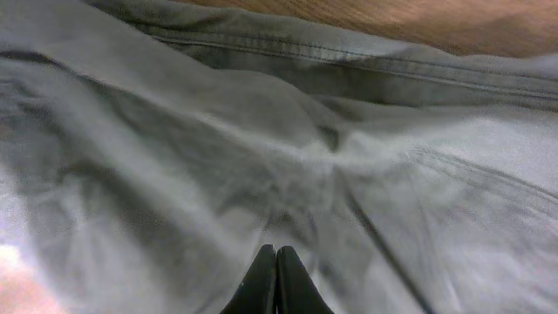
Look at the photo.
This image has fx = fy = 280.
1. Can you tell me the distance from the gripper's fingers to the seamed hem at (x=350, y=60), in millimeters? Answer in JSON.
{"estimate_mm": 145}
